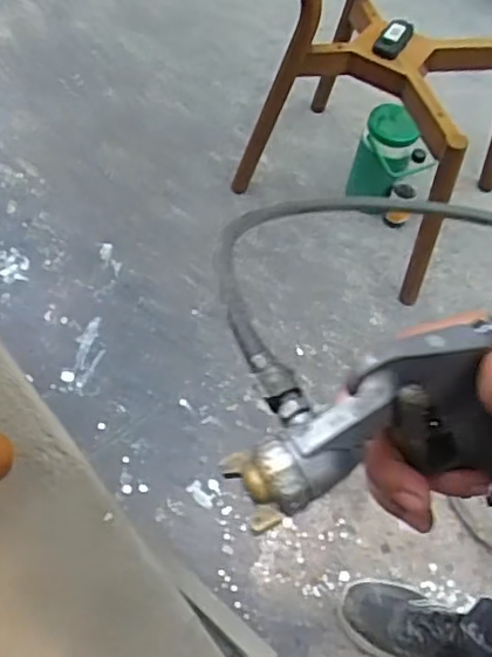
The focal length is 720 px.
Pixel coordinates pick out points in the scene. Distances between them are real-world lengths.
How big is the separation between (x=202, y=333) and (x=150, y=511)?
39.2 centimetres

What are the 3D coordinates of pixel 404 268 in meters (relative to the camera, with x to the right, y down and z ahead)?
(0.369, -0.140, 1.662)

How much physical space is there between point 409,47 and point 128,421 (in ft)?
3.034

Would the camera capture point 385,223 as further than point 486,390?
Yes

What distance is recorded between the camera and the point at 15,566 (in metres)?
0.824

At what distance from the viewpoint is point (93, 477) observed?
2.942 ft

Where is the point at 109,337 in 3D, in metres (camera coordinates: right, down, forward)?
(-0.285, 0.018, 1.500)

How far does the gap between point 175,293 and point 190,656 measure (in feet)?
2.969

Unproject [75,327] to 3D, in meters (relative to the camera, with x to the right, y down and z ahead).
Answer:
(-0.357, -0.004, 1.505)

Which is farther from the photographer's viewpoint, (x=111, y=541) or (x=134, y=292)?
(x=134, y=292)

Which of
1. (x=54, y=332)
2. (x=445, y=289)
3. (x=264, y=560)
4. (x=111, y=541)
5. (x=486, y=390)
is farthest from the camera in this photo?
(x=445, y=289)

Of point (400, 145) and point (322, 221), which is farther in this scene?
point (322, 221)

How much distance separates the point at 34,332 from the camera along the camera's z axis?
148.4 centimetres

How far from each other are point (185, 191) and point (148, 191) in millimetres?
92

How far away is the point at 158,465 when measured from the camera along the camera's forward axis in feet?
4.459

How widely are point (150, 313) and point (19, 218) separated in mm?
407

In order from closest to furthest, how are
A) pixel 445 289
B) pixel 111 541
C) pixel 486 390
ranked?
pixel 486 390 → pixel 111 541 → pixel 445 289

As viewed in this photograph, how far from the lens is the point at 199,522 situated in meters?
1.312

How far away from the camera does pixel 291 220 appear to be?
1.664 metres

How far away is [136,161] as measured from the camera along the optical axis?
1.779 metres

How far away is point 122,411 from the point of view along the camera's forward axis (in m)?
1.414

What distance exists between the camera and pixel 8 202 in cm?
167.0

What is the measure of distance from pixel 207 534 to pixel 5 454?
2.648 feet
